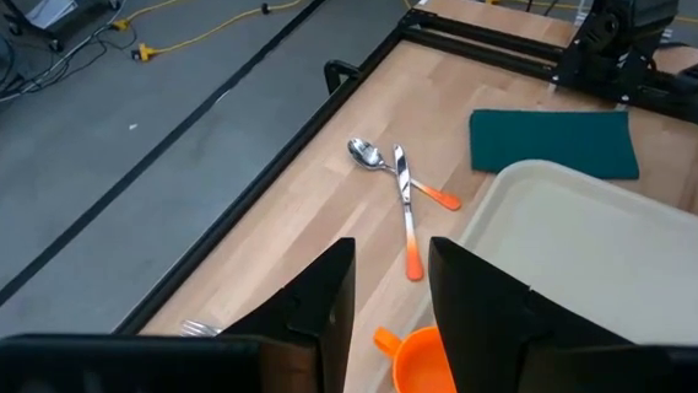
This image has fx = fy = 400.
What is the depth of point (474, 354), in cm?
7.4
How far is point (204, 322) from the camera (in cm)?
53.8
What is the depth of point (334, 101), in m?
0.732
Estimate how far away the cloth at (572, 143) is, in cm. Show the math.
True size ≈ 23.8 cm
Opposite edges: (469, 142), (631, 145)
Size in the image = √((631 - 469)² + (145 - 142)²) = 162 px
Distance from the camera = focal length · true size / size in the image = 400 · 23.8 / 162 = 58.8 cm
